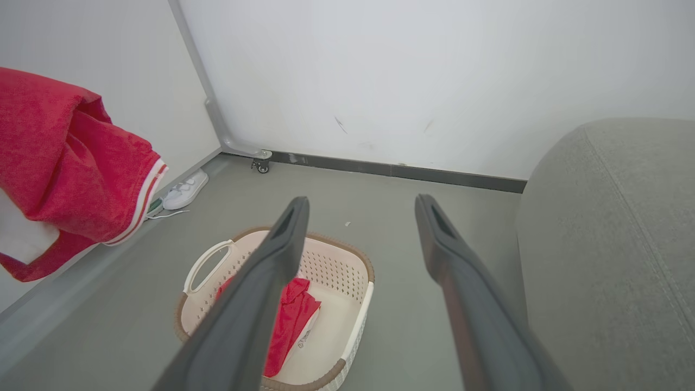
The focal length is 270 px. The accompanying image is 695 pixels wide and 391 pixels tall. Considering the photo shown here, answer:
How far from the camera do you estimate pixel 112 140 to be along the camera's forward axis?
0.237 meters

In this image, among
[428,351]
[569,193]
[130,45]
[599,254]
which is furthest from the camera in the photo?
[130,45]

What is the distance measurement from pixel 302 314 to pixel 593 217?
44.8 centimetres

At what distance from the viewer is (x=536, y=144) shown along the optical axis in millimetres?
630

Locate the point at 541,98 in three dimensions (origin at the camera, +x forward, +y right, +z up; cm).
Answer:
(56.4, 41.7, 20.6)

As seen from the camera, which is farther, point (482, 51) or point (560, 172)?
point (482, 51)

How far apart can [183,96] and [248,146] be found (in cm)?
23.5

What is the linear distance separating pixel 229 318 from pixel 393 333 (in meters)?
0.500

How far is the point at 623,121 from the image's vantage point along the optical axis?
0.336 metres

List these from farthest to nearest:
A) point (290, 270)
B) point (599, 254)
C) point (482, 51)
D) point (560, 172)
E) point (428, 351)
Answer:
point (482, 51) > point (428, 351) > point (560, 172) > point (599, 254) > point (290, 270)

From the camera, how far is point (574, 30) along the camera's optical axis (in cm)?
47.1

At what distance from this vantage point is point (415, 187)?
794 mm

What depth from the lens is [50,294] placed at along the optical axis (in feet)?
1.887

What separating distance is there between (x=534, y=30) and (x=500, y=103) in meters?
0.150

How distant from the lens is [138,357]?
0.490 metres

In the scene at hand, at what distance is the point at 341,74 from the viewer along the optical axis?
681mm

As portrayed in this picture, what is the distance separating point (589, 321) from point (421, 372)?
0.287 meters

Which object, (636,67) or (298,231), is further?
(636,67)

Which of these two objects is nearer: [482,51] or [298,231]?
[298,231]

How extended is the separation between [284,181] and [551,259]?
0.729 meters

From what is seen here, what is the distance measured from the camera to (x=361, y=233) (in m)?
0.680

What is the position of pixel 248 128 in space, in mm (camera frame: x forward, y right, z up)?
(912, -336, 221)

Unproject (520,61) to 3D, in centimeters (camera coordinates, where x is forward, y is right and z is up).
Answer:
(53.4, 35.2, 26.9)
